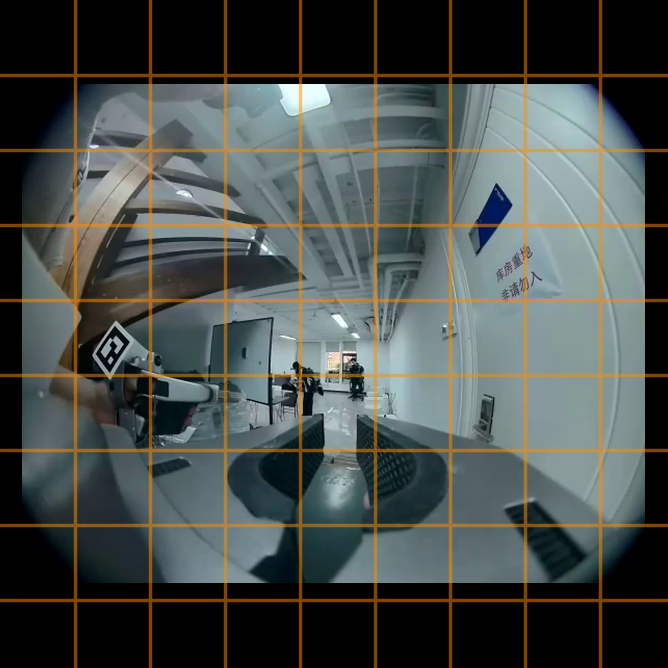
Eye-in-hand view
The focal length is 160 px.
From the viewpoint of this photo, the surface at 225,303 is 2.2 m away.
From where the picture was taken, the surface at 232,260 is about 1.0 m away.
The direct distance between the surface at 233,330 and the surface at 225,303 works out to 0.8 m.
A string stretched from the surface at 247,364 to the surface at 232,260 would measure 1.1 m.
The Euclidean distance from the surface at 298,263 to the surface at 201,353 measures 1.8 m.
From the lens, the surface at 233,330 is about 1.8 m away.
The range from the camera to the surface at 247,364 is 1.6 m.
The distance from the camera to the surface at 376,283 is 1.8 m.
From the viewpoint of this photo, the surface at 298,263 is 1.7 m away.
